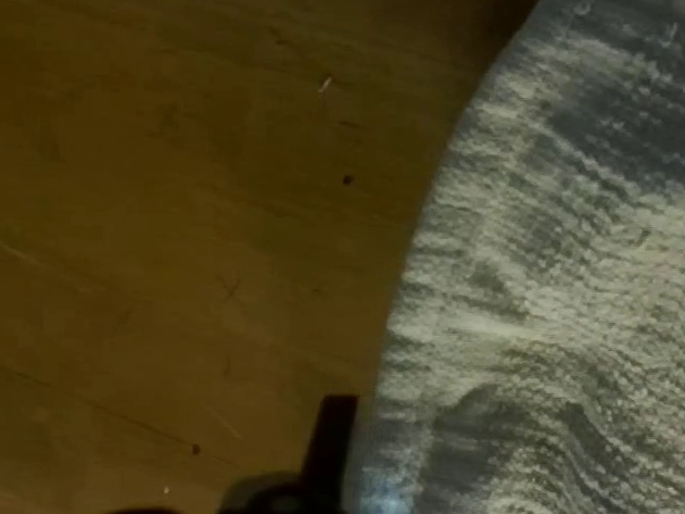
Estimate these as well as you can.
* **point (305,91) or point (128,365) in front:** Point (305,91)
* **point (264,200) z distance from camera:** 381 mm
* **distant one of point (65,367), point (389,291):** Point (65,367)
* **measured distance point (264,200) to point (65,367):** 155 mm
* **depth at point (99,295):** 426 mm
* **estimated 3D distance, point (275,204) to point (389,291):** 67 mm
